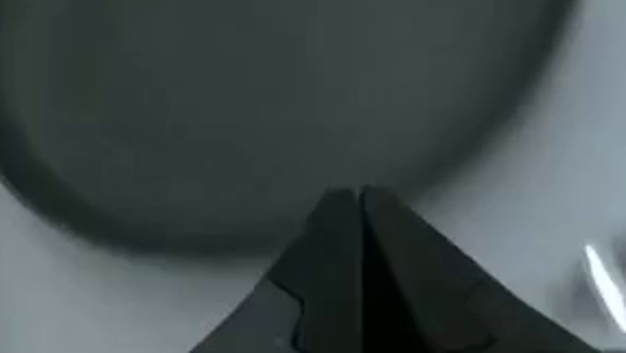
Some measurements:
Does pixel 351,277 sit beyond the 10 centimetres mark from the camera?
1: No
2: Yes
1
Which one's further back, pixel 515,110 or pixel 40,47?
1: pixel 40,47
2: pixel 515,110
1
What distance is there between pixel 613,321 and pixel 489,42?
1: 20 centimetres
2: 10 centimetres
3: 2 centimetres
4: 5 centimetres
2
